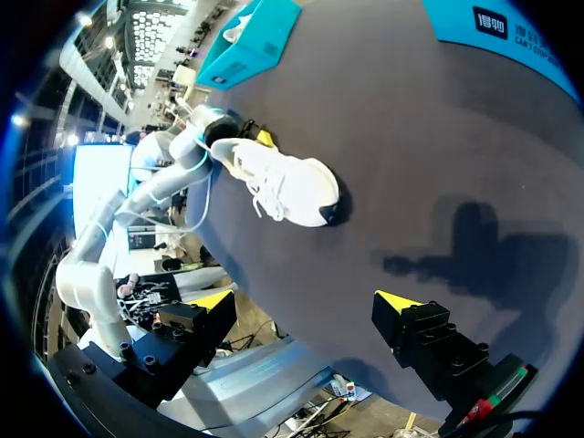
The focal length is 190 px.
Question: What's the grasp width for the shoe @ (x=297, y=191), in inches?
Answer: 3.7 inches

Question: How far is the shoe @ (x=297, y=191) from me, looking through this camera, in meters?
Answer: 0.266 meters

